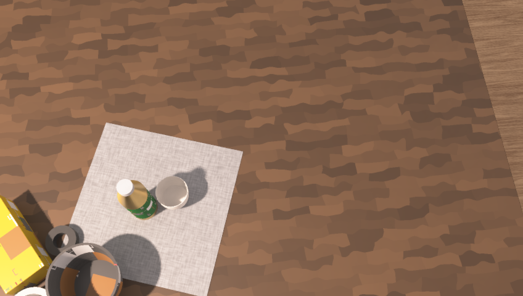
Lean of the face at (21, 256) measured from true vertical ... 90°
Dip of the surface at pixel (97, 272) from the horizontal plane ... 0°
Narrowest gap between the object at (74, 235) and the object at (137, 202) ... 4.8 inches
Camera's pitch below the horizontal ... 70°
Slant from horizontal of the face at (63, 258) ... 79°
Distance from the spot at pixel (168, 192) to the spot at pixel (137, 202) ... 5.2 inches
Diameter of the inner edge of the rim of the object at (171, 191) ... 2.6 inches
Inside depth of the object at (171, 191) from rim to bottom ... 1.8 inches
